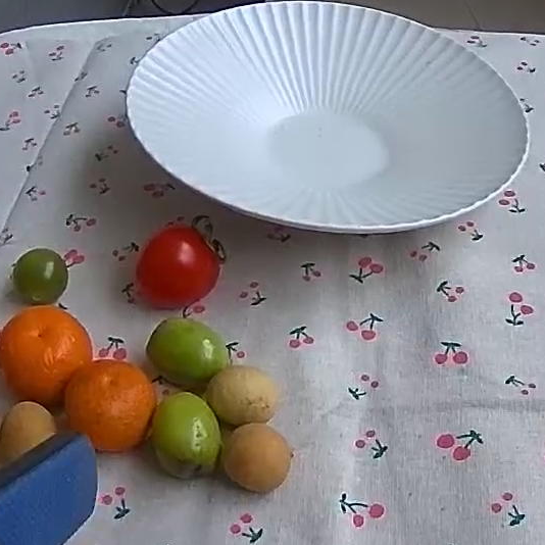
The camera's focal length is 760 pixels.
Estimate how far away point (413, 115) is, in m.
0.429
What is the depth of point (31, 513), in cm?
10.1
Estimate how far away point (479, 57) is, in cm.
43.5
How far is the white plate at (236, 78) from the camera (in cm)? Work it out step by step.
Physical size ≈ 20.8 cm
Opposite edges: (126, 92), (528, 142)
Size in the image = √((528 − 126)² + (142 − 92)²) = 405 px
Distance = focal length × physical size / size in the image = 760 × 20.8 / 405 = 39.0 cm
